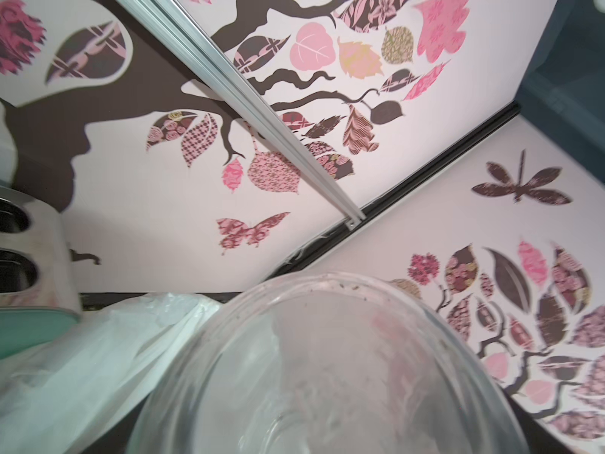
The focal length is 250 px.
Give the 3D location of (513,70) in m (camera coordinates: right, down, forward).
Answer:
(0.490, -0.341, 0.534)

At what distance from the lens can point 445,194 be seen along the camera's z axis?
0.71 m

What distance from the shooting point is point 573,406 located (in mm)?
508

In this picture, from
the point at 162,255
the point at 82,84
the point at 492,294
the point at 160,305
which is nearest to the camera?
the point at 160,305

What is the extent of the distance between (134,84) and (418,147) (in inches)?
23.61

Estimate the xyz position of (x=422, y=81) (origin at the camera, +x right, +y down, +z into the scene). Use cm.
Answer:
(22.3, -25.2, 44.2)

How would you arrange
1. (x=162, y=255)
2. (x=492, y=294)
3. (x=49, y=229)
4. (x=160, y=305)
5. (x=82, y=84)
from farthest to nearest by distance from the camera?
(x=492, y=294), (x=162, y=255), (x=49, y=229), (x=82, y=84), (x=160, y=305)

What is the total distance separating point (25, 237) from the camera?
0.26 meters

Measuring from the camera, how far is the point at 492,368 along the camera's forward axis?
1.915 feet

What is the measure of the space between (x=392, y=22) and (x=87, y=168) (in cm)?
43.0

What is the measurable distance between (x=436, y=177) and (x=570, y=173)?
0.31 meters

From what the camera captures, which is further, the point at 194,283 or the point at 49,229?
the point at 194,283

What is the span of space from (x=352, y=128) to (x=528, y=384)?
26.44 inches

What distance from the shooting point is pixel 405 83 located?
429 millimetres

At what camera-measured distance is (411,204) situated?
750 mm

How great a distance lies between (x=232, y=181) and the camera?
45.5 cm

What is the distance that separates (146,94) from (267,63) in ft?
0.45

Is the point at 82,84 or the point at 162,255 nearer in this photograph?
the point at 82,84

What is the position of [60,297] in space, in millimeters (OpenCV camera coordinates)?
(-218, 59, 248)

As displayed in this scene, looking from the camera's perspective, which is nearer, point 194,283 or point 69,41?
point 69,41

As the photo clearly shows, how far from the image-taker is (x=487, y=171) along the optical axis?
67.3 cm

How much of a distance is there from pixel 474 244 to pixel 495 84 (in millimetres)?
375

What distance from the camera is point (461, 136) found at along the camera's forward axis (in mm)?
686
